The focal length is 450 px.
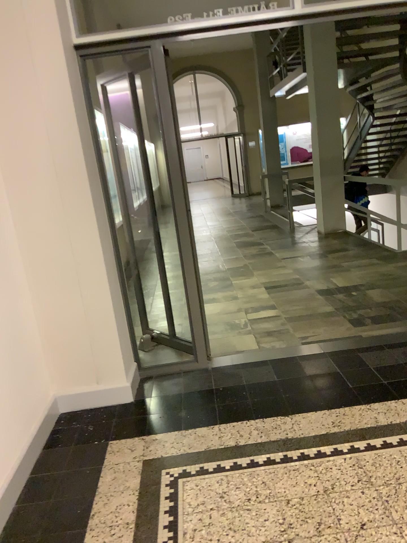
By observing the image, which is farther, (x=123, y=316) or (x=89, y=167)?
(x=123, y=316)

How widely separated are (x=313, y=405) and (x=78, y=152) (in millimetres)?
1926

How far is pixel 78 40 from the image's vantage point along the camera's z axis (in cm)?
255

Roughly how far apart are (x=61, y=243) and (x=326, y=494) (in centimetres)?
187

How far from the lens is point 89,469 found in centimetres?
223

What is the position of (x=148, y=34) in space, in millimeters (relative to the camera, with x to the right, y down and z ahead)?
(-315, -1348, 2617)

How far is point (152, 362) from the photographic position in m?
3.32

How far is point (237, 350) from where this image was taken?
11.0 feet

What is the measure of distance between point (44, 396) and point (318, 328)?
2.07 metres

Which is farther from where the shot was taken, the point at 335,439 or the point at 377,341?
the point at 377,341

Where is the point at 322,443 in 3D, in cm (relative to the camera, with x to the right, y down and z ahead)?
(58, 86, 219)

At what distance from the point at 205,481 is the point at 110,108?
264 centimetres

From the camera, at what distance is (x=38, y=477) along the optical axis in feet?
7.21

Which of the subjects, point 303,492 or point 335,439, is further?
point 335,439

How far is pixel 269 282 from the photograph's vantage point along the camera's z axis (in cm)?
494

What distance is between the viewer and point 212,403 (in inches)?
106

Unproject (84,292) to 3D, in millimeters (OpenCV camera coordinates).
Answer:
(-707, 163, 2699)

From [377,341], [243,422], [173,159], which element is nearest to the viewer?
[243,422]

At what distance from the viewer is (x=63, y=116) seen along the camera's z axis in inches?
97.1

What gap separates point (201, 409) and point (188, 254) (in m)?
1.01

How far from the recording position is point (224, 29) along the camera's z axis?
2609mm

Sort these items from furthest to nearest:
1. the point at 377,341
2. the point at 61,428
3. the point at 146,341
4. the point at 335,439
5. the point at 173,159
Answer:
the point at 146,341, the point at 377,341, the point at 173,159, the point at 61,428, the point at 335,439

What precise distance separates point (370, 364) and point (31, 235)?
2.23 meters
